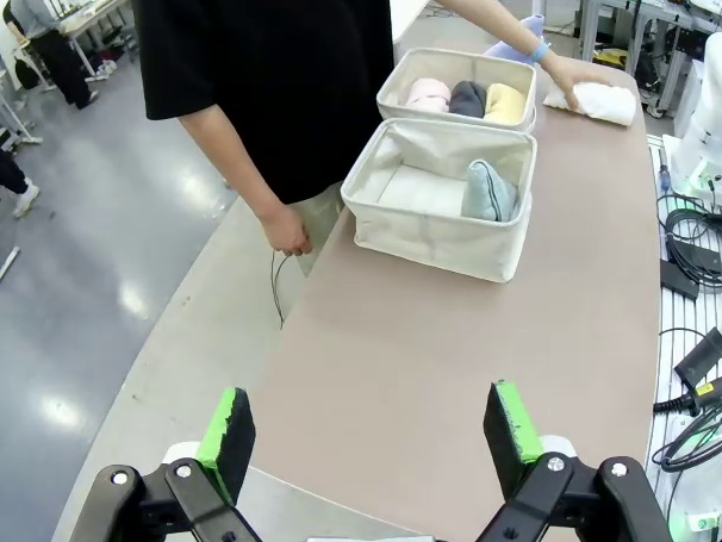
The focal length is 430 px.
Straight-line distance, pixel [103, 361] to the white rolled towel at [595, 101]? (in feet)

7 ft.

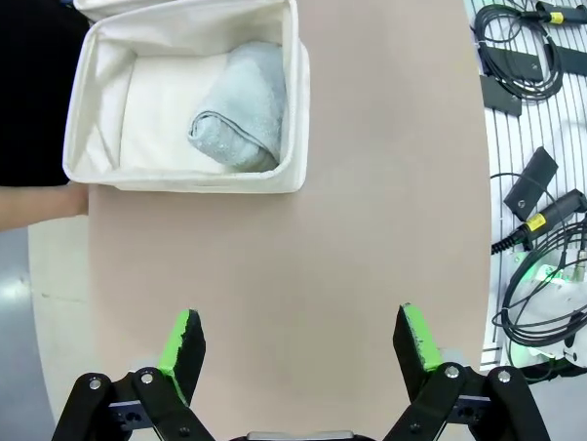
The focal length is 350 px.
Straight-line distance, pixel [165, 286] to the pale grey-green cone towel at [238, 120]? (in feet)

1 ft.

